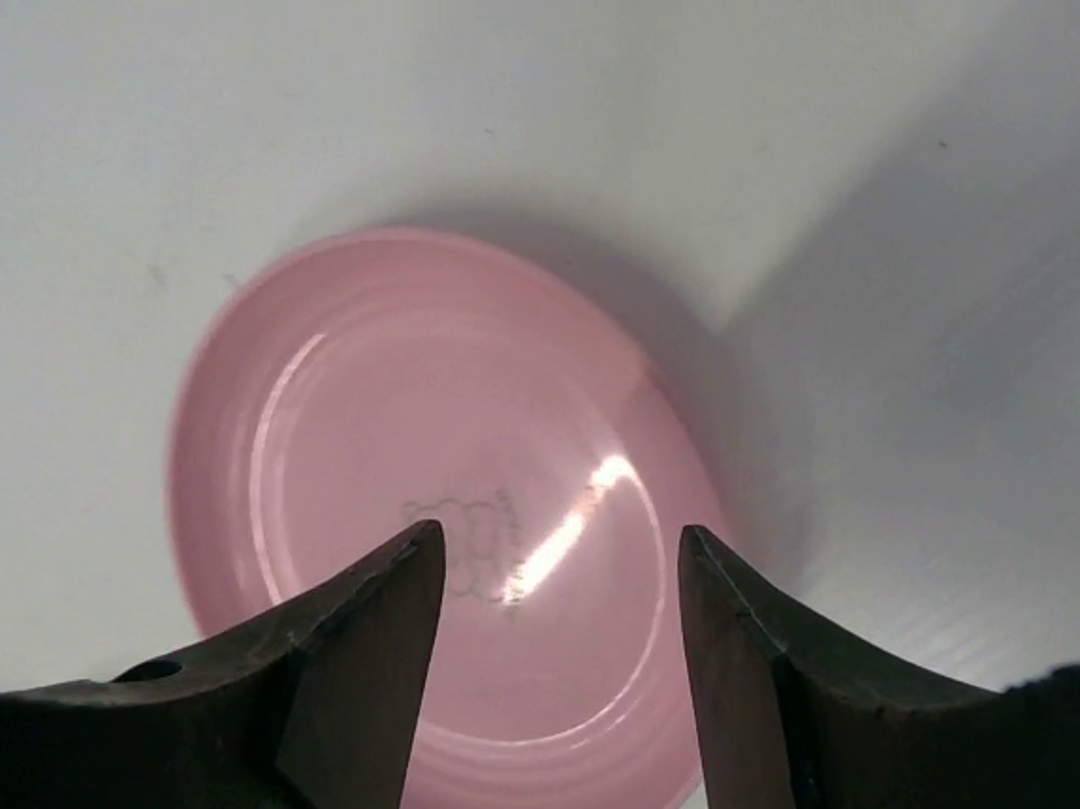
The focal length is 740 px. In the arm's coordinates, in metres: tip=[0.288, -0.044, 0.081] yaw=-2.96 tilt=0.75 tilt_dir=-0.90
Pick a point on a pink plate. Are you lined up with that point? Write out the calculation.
Pink plate: at (401, 375)
Going straight down, the gripper lands at: (664, 466)
Error right in the picture ≈ -0.088 m
Error up in the picture ≈ 0.021 m
Picture right, in the arm's axes = (cos(yaw), sin(yaw)) = (cos(-2.96), sin(-2.96)) = (-0.984, -0.181)
Picture up, in the arm's axes = (-sin(yaw), cos(yaw)) = (0.181, -0.984)
Move = error right × picture right + error up × picture up = -0.088 × (-0.984, -0.181) + 0.021 × (0.181, -0.984) = (0.090, -0.005) m
New position = tip + move = (0.288, -0.044) + (0.090, -0.005) = (0.378, -0.049) m
Distance to move = √(0.090² + (-0.005)²) = 0.090 m
Lined up (within 0.02 m)? 0.090 ≥ 0.02, so no
